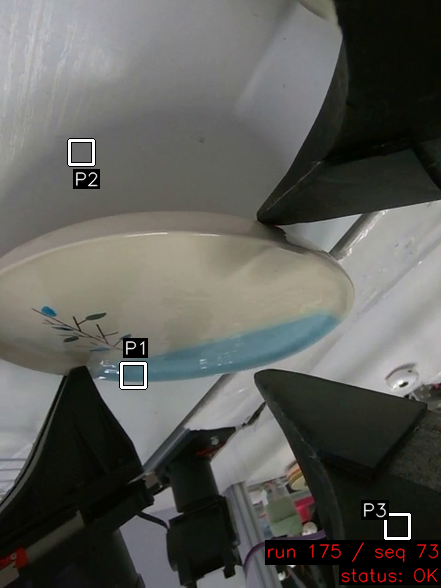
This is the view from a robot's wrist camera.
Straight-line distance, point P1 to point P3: 0.240 m.
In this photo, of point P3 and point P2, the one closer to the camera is point P3.
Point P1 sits 0.276 m from the camera.
